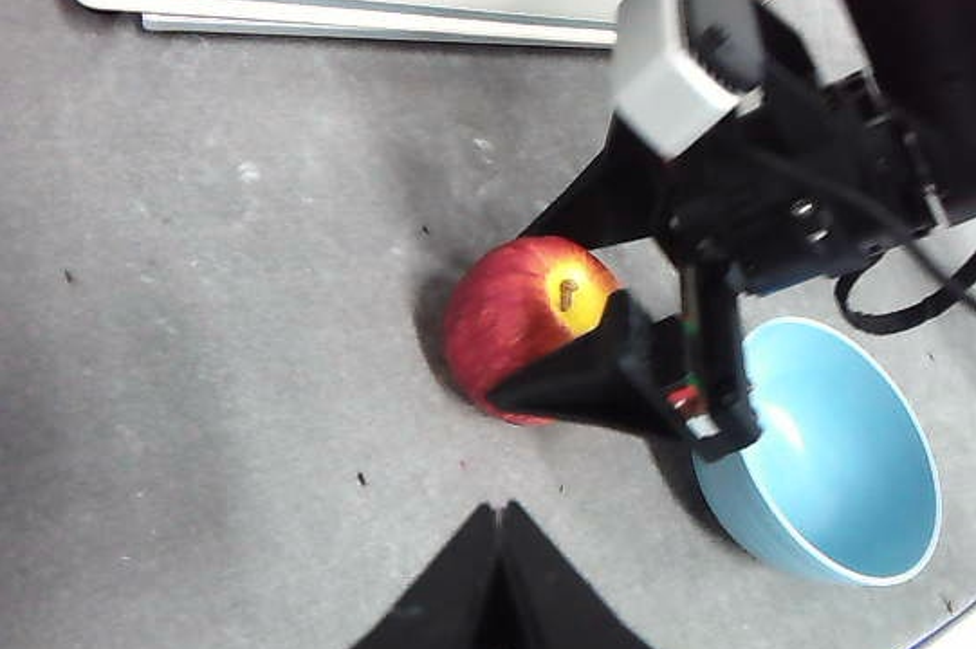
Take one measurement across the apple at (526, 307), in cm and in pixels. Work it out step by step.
Physical size ≈ 7.4 cm
Edges: (478, 404), (562, 239)
Size in pixels = √((562 − 478)² + (404 − 239)²) = 185 px
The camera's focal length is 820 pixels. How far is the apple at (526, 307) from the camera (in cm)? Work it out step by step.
Distance = focal length × physical size / size in pixels = 820 × 7.4 / 185 = 32.8 cm
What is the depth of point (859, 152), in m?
0.247
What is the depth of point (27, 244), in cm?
29.1
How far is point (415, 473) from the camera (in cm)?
32.3
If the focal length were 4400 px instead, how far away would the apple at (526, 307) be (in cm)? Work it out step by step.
Distance = focal length × physical size / size in pixels = 4400 × 7.4 / 185 = 176.0 cm
